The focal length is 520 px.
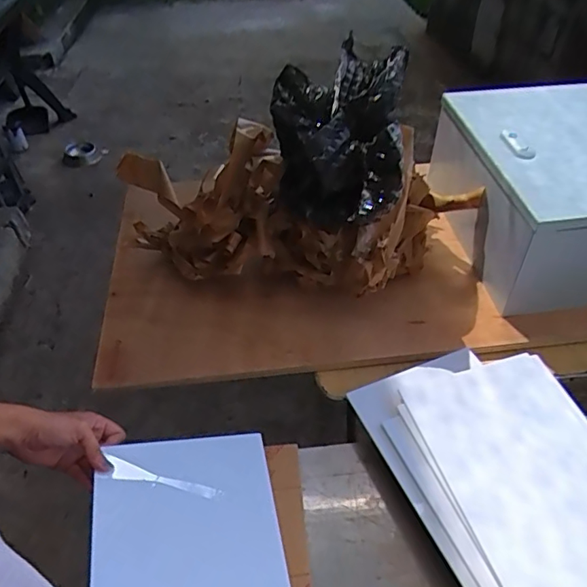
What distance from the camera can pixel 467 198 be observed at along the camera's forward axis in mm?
869

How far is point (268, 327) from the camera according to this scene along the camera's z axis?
87.4 cm

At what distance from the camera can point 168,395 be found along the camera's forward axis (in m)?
1.792

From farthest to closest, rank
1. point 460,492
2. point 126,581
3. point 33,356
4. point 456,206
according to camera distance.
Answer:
point 33,356, point 456,206, point 460,492, point 126,581

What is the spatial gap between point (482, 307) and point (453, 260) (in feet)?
0.391

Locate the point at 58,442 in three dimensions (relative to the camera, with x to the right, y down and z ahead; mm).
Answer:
(-260, 164, 571)

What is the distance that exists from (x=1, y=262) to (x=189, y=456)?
186.9 centimetres

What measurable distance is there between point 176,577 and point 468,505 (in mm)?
327

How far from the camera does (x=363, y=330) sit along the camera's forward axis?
0.850 metres

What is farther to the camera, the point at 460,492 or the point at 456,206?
the point at 456,206

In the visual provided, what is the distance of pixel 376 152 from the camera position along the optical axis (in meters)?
0.709

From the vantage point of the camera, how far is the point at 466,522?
0.569m

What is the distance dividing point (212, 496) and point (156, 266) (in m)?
0.475

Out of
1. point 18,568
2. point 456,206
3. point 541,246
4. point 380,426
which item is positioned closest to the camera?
point 18,568

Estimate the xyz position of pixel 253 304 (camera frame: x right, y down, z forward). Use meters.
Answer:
(-0.071, 0.020, 0.906)

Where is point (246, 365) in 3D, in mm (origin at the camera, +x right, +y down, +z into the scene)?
(-72, 110, 792)

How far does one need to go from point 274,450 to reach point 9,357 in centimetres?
160.4

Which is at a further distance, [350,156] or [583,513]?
[350,156]

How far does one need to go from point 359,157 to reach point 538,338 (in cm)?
40.1

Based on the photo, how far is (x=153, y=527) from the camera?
0.575m

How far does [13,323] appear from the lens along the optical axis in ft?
6.707

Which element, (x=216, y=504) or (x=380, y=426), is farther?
(x=380, y=426)

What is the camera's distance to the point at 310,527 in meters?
0.620
